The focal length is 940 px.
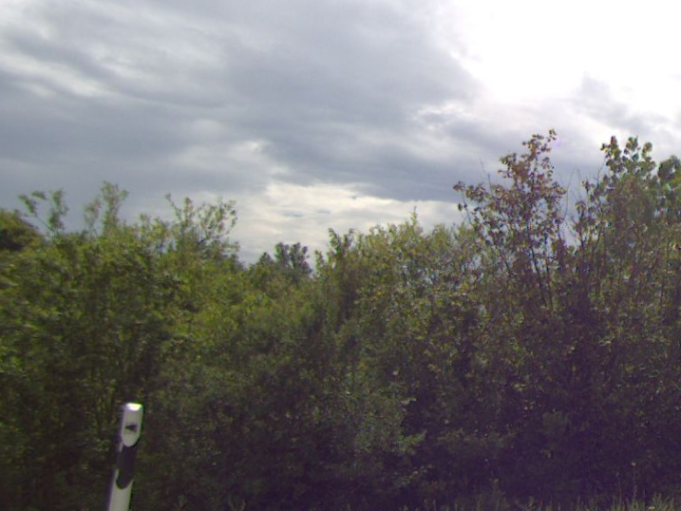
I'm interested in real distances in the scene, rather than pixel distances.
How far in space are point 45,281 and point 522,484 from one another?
6.50 m

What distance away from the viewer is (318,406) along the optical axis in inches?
447

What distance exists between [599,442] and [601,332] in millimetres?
1438

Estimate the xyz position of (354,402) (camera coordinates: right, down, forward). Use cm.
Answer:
(18, 173, 1175)

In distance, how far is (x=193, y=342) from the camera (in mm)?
14017

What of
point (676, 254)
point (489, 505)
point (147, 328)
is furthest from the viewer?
point (676, 254)

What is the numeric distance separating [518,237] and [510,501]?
349 centimetres

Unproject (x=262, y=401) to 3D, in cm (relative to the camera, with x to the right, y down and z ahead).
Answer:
(-81, 154, 1064)

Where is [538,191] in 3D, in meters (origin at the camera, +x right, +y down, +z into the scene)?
(2.67, -0.88, 12.68)

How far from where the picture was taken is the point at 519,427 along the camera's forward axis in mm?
12171

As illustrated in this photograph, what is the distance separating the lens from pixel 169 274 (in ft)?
41.3

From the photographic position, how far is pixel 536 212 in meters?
13.0

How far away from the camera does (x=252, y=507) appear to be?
452 inches

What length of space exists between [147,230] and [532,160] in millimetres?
5707

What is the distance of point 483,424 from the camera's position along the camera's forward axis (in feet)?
41.5

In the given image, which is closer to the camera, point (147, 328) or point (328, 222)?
point (147, 328)

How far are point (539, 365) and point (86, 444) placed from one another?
5.45m

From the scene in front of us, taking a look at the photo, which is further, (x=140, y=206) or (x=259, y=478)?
(x=140, y=206)

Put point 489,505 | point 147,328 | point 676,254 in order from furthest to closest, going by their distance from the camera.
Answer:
point 676,254
point 147,328
point 489,505

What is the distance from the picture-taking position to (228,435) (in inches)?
459

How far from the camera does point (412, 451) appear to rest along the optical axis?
475 inches

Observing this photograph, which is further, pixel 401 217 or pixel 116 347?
pixel 401 217

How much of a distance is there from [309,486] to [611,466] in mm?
5710
